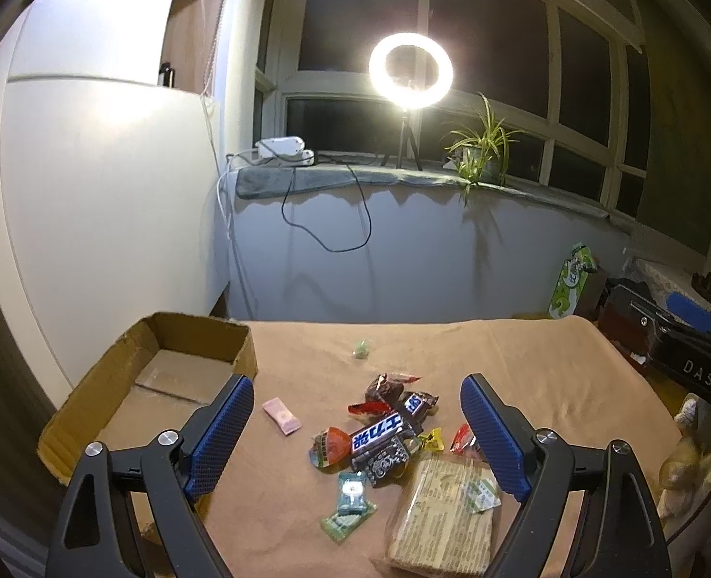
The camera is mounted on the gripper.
**I want to know how far the spot at (356, 238) is from the camera. No need to be exact. Say it as you would aloud.**
Eighty centimetres.

**Hey, which is nearer the camera, the spot at (237, 103) or the spot at (556, 384)?**
The spot at (556, 384).

**which one is more distant the spot at (353, 196) or the spot at (530, 71)**
The spot at (530, 71).

**Please tell me the depth of the spot at (217, 228) as seen from the camera. No need to be exact. Say it as you would aloud.**
Seventy centimetres.

**In the actual world, the spot at (353, 196) is how far from the spot at (219, 446)? No need to be exact. Say it as you would aloud.**
Seventy-three centimetres.

**The spot at (219, 446) — depth? No need to be exact. Say it as you would aloud.**
Seven centimetres.

**Can you measure the spot at (356, 238) to the spot at (530, 71)? No need to be exact. Say it as you would aloud.**
One hundred sixty-four centimetres.

**Distance between the spot at (556, 384) and the spot at (237, 103) please
No need to be exact. Say it as you would aloud.**
Ninety-nine centimetres.

